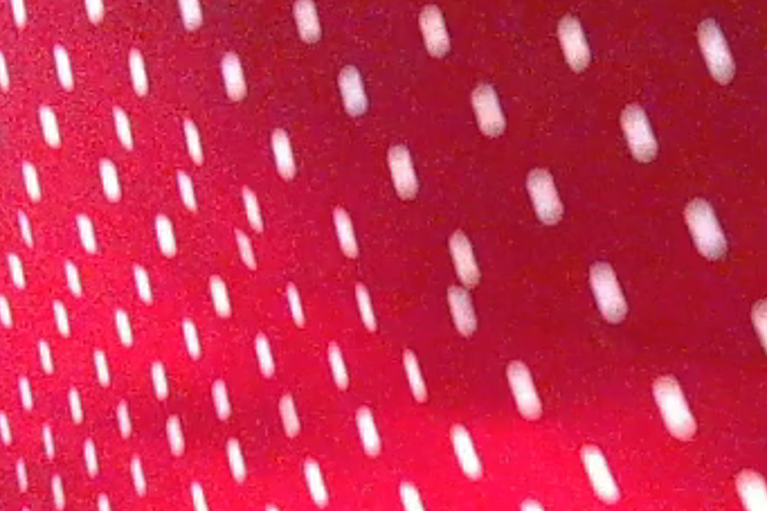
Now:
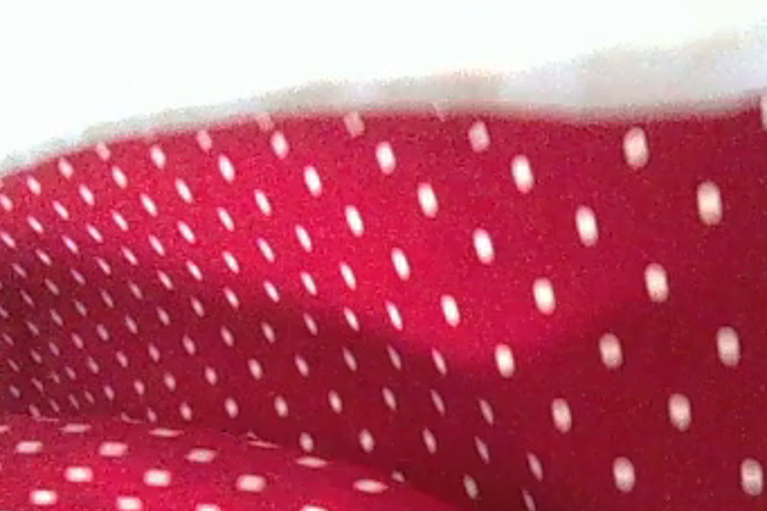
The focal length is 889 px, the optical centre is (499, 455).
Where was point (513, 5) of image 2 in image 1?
out of view
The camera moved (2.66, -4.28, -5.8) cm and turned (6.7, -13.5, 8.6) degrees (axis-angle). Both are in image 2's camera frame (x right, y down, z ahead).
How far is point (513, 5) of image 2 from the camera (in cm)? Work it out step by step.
In image 1: out of view, so can't triangulate
Estimated depth ≈ 13.3 cm
